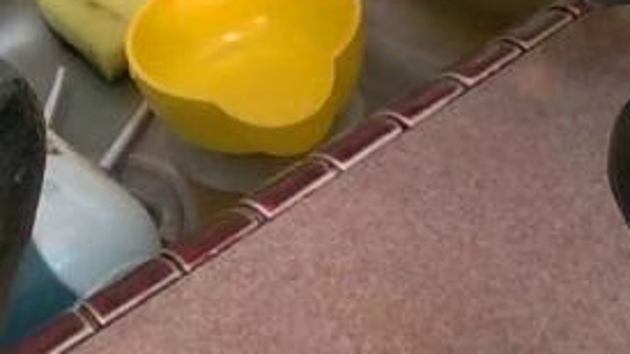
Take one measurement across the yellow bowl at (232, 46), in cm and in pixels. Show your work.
Real size ≈ 10.7 cm
Edges: (129, 21), (359, 78)
Size in pixels = √((359 − 129)² + (78 − 21)²) = 237 px
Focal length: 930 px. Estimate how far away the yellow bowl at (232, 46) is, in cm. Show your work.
Depth = focal length × real size / size in pixels = 930 × 10.7 / 237 = 42.0 cm
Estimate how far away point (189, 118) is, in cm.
38.3
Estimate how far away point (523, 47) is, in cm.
22.3
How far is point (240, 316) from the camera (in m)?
0.170
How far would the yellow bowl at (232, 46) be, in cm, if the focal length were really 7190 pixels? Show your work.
Depth = focal length × real size / size in pixels = 7190 × 10.7 / 237 = 324.6 cm
